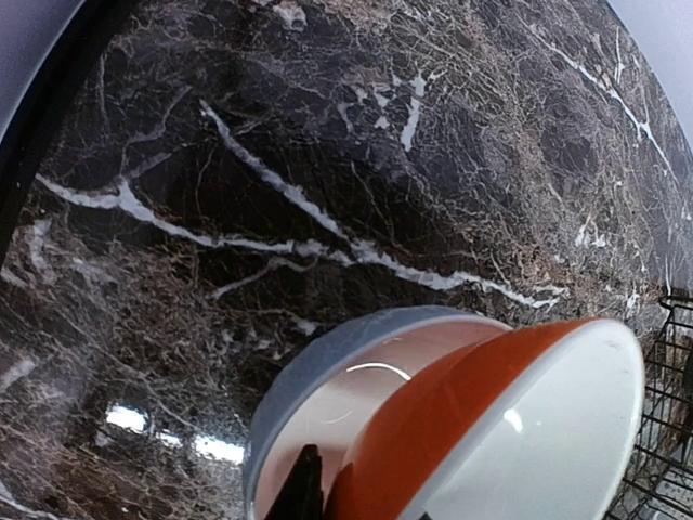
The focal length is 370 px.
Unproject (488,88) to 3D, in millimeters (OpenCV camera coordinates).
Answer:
(82, -93, 174)

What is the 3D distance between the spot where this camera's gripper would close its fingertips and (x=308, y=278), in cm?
7.6

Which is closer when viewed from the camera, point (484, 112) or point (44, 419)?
point (44, 419)

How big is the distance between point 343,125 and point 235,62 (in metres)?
0.05

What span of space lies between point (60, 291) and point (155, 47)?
0.10 metres

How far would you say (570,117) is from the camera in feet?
0.66

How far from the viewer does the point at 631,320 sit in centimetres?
25.9

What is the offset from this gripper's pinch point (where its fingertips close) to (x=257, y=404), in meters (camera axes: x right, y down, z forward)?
(-0.037, 0.007, 0.056)

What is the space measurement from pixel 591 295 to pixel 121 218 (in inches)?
11.33

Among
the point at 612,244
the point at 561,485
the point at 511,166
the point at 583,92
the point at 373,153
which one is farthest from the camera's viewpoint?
the point at 612,244

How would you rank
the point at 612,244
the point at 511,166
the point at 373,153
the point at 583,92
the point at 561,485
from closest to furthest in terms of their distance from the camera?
the point at 561,485, the point at 373,153, the point at 511,166, the point at 583,92, the point at 612,244

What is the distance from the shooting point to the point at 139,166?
0.403 feet

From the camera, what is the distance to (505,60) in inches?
6.95

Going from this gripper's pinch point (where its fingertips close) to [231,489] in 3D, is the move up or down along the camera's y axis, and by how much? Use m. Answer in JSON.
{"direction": "down", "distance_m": 0.053}

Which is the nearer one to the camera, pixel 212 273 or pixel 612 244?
pixel 212 273

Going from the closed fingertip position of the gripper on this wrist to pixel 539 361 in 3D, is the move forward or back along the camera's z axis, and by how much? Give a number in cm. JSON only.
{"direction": "back", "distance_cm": 3.1}

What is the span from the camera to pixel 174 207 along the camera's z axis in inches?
5.10

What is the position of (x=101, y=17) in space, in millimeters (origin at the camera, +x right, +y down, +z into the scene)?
(-97, -100, 109)

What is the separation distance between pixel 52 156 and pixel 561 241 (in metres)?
0.27

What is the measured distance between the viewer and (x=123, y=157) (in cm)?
12.0

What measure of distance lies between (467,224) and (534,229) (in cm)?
5.4

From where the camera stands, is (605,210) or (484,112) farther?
(605,210)

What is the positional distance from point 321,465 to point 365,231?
0.329 ft

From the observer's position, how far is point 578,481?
0.340ft

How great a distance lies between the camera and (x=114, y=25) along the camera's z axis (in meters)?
0.11

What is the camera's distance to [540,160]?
0.19 metres

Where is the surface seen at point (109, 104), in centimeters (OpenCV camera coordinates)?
(-8.7, -6.0, 11.5)
